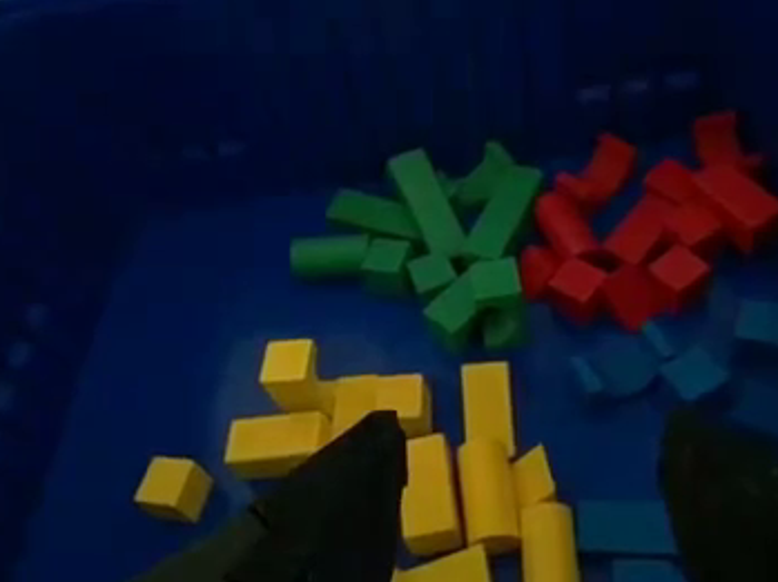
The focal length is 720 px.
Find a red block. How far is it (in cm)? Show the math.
Location: (574, 288)
Edge pixels: (564, 313), (589, 264)
Size in pixels = sqrt((589 - 564)^2 + (313 - 264)^2) = 55 px
True size ≈ 3.6 cm
Depth = focal length * true size / size in pixels = 720 * 3.6 / 55 = 47.1 cm
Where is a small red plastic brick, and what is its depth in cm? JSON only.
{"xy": [569, 235], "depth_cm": 48.1}
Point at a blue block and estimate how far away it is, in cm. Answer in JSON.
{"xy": [625, 527], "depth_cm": 38.6}
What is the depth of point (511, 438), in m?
0.42
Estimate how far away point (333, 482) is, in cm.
7.9
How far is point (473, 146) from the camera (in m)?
0.54
